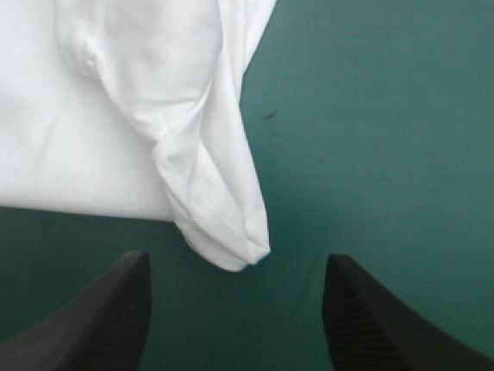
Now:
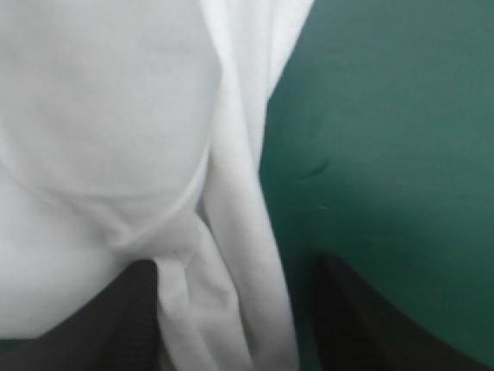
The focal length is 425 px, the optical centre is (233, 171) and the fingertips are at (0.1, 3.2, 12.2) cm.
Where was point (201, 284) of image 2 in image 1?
[203, 176]
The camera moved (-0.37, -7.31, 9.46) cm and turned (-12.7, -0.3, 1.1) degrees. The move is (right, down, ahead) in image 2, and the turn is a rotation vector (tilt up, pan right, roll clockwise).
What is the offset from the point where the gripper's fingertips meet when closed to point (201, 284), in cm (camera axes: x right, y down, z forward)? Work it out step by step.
Same point in image 1: (203, 176)
Lens distortion: small
Without the rotation = (203, 176) rotated by (12.7, 0.3, -1.1) degrees = (204, 81)
Disparity in y = 81 - 284 = -203 px
Pixels from centre = 81 - 171 = -90 px
Depth = (focal length * move down - pixels from centre * move ahead) / disparity = (425 * (-7.31) - (-90) * 9.46) / (-203) = (-3106.75 - (-851.4)) / (-203) = -2255.35 / (-203) = 11.1 cm
Right of the camera = (x - centre x) * depth / focal length = (201 - 233) * 11.1 / 425 = -0.8 cm
Down from the camera = (y - centre y) * depth / focal length = (284 - 171) * 11.1 / 425 = 3.0 cm
Offset = (right, down, depth) - fingertips = (-0.8, 3.0, 11.1) - (0.1, 3.2, 12.2) = (-0.9, -0.2, -1.1) cm
Between the fingers? yes
